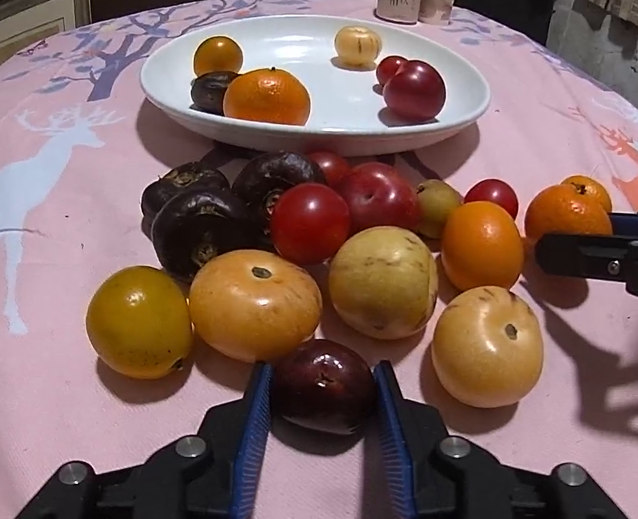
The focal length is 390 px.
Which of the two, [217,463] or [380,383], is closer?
[217,463]

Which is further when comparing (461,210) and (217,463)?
(461,210)

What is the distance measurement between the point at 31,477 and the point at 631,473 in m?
0.221

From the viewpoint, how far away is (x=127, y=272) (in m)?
0.118

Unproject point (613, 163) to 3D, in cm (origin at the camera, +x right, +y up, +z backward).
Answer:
(25.8, 8.8, -26.8)

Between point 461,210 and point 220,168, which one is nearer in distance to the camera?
point 461,210

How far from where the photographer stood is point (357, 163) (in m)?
0.217

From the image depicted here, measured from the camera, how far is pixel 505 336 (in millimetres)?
113

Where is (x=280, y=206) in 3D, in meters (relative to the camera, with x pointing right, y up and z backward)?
(-0.013, 0.019, -0.137)

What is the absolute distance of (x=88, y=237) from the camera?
6.75 inches

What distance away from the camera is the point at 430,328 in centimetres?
14.7

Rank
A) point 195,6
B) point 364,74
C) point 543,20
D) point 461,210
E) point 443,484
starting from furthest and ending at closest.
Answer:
point 543,20, point 195,6, point 364,74, point 461,210, point 443,484

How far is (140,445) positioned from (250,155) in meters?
0.164

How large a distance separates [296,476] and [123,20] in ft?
2.247

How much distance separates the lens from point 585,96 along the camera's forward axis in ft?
1.238

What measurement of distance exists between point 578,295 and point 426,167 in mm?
117

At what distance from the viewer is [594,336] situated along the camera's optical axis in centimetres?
14.6

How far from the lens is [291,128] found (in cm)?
17.8

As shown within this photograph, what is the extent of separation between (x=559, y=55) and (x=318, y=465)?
2.011 metres

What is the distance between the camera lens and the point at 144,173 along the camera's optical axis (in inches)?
8.17

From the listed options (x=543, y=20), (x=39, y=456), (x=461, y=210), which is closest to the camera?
(x=39, y=456)

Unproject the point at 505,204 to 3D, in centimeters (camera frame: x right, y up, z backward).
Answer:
(8.9, 2.7, -17.2)

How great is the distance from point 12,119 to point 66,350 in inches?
10.05
